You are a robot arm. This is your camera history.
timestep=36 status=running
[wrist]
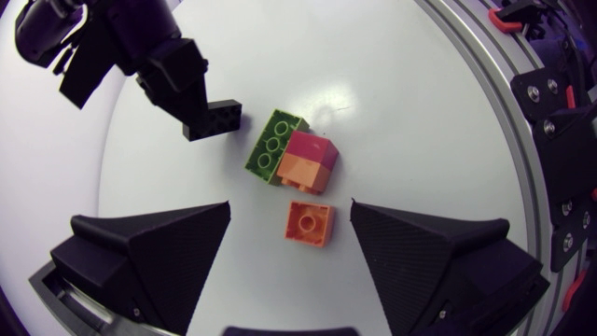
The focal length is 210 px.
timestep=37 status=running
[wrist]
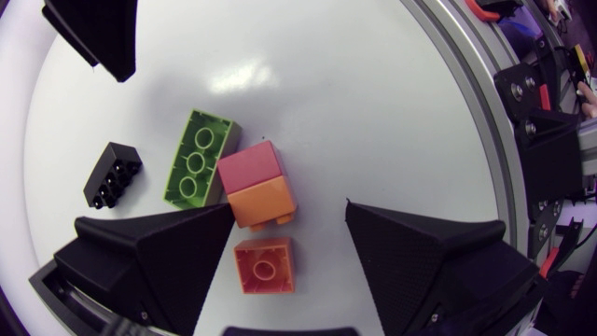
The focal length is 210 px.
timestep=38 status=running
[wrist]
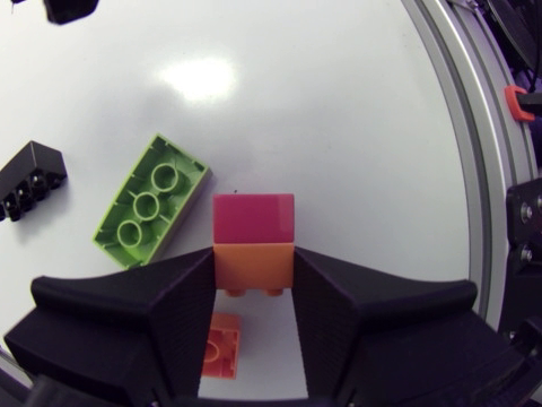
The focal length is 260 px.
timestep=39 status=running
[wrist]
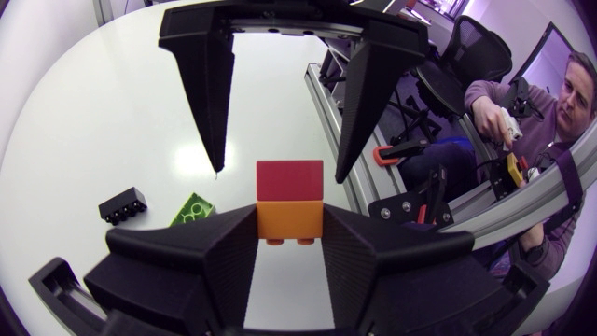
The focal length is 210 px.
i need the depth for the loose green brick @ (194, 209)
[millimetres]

224 mm

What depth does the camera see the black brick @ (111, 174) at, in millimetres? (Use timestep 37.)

121 mm

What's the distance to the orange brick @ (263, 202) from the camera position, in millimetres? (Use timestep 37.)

104 mm

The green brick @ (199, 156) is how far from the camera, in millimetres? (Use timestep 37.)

124 mm

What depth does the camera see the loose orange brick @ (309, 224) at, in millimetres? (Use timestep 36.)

155 mm

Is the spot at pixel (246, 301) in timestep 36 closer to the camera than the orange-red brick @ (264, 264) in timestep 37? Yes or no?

no

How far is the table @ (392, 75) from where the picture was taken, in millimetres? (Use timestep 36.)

174 mm

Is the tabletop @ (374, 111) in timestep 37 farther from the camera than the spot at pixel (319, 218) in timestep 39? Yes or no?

yes

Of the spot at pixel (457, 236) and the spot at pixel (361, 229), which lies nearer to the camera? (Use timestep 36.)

the spot at pixel (457, 236)

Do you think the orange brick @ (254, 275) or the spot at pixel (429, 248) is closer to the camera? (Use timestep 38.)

the orange brick @ (254, 275)

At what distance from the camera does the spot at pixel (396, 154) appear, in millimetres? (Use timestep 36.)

155 mm

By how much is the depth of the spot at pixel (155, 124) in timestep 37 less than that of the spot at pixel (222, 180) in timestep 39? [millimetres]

115 mm

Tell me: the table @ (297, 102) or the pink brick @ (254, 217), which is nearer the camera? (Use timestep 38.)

the pink brick

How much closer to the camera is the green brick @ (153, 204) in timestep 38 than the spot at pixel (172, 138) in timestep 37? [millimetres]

31 mm

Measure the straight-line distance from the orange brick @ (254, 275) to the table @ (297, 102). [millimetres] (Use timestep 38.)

98 mm

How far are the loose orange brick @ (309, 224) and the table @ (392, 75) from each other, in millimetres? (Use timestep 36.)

153 mm

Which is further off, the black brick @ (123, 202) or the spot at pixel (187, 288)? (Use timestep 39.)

the black brick @ (123, 202)

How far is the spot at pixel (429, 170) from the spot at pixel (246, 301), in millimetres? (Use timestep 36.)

207 mm

